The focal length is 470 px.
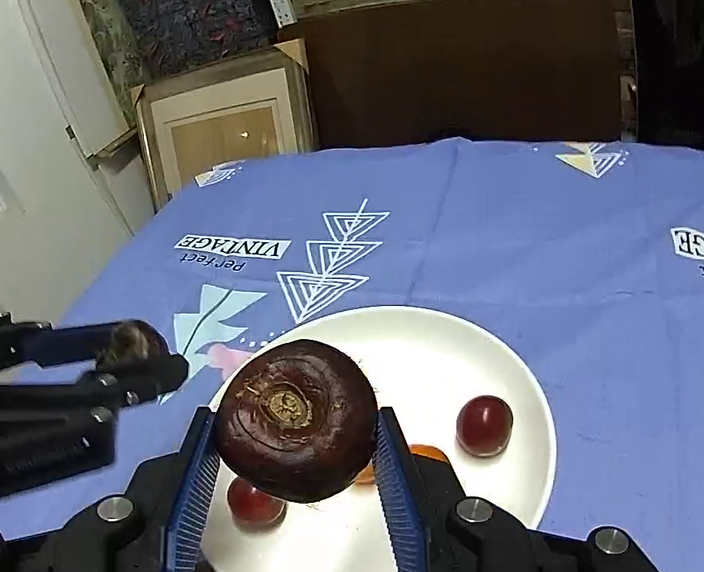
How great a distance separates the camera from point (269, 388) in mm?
109

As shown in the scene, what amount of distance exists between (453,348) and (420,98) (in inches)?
37.27

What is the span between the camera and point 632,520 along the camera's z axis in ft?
0.795

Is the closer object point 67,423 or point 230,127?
point 67,423

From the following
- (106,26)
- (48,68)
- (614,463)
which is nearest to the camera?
(614,463)

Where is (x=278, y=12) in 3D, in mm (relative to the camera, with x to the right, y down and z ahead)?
(-184, -766, 1157)

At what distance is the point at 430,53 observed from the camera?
3.512 ft

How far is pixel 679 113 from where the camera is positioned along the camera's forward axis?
85.4cm

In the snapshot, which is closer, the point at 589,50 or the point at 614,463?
the point at 614,463

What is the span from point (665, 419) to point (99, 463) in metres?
0.354

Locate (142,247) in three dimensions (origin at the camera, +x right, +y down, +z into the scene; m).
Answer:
(-0.303, -0.057, 0.642)

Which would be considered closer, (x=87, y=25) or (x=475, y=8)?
(x=475, y=8)

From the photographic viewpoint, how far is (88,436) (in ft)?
0.399

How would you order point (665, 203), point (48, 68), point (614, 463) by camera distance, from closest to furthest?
point (614, 463) < point (665, 203) < point (48, 68)

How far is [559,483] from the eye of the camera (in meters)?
0.280

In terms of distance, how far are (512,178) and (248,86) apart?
0.943 metres

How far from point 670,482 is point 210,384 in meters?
0.388

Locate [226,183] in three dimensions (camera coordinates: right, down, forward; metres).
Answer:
(-0.204, -0.170, 0.750)

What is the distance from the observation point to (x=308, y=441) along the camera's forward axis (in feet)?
0.338

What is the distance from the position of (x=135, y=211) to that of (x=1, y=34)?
807 millimetres

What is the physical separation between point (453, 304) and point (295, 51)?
991 mm

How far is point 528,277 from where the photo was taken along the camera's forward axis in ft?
1.423

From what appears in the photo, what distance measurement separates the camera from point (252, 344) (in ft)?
1.470
